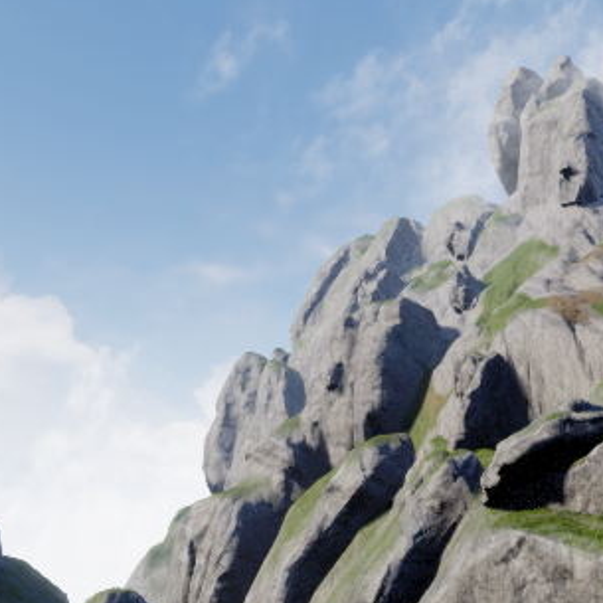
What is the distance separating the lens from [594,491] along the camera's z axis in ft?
120

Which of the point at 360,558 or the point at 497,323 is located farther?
the point at 497,323

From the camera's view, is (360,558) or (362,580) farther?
(360,558)

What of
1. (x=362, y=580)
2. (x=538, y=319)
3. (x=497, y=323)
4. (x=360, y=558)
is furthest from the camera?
(x=497, y=323)

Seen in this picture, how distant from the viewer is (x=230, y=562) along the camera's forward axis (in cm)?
7152

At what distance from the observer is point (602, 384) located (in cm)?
5223

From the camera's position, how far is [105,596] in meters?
43.0

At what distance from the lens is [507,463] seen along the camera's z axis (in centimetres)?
3883

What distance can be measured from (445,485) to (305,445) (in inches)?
1229

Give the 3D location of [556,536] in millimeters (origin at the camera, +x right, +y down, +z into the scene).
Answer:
(13292, 11677, 34359)

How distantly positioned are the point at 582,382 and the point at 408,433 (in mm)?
24722

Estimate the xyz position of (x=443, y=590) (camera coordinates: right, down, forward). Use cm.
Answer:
(860, 1643, 4026)

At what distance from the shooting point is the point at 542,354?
6380 centimetres

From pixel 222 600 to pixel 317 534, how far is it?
1167cm

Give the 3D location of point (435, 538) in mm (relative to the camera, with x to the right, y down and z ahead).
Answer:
(10310, 17067, 50469)

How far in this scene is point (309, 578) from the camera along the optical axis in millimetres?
67209

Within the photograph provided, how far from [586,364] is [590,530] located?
28.6 metres

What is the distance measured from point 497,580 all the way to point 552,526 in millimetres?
4052

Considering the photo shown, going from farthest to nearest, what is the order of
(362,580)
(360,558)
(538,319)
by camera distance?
1. (538,319)
2. (360,558)
3. (362,580)

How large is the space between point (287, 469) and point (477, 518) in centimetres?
4013

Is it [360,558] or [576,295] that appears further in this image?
[576,295]

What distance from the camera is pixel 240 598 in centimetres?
7106

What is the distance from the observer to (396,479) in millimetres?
72020
